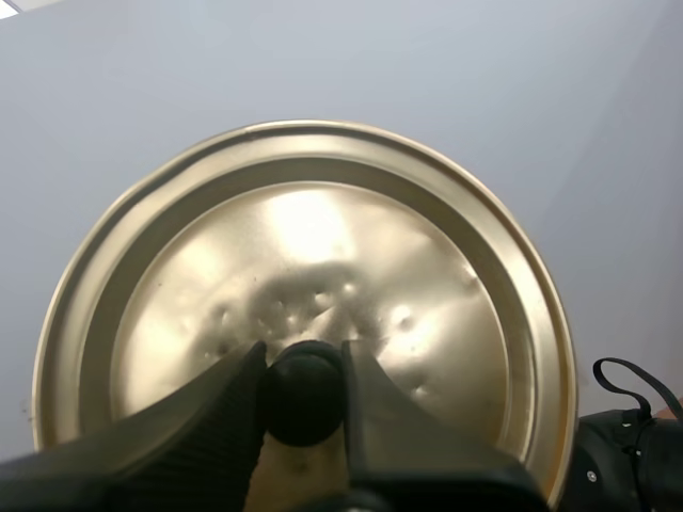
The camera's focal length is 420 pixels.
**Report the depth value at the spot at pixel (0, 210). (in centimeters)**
It's roughly 38.7 cm from the lens.

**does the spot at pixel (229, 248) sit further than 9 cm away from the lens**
yes

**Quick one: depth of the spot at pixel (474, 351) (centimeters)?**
About 14.9 cm from the camera.

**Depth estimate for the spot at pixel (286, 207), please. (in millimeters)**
The depth is 157 mm.

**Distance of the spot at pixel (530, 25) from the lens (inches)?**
19.1 in or so.

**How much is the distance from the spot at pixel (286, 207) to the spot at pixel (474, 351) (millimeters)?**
roughly 87 mm

